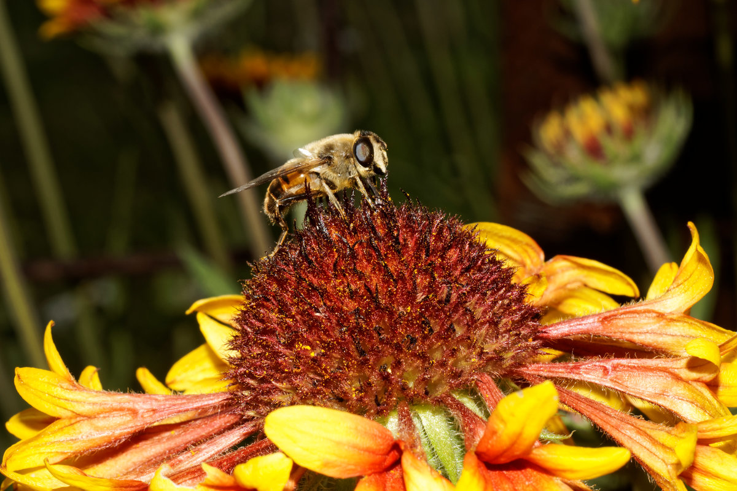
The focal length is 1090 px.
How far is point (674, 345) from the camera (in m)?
0.078
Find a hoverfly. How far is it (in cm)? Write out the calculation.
Location: (322, 173)
Endpoints: (220, 195), (386, 145)
Apparent size = √((386 − 220)² + (195 − 145)²) = 173 px
Actual size ≈ 1.5 cm
Depth = focal length × actual size ÷ apparent size = 1090 × 1.5 ÷ 173 = 9.5 cm
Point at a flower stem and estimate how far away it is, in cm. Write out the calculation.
Location: (220, 137)
Endpoints: (176, 36), (269, 248)
Apparent size = √((269 − 176)² + (248 − 36)²) = 232 px
Actual size ≈ 3.3 cm
Depth = focal length × actual size ÷ apparent size = 1090 × 3.3 ÷ 232 = 15.5 cm
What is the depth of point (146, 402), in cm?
8.2
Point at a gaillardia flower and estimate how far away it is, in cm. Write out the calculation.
Location: (607, 143)
Endpoints: (526, 177), (690, 109)
Apparent size = √((690 − 526)² + (177 − 109)²) = 178 px
Actual size ≈ 2.4 cm
Depth = focal length × actual size ÷ apparent size = 1090 × 2.4 ÷ 178 = 14.7 cm
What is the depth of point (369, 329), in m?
0.077
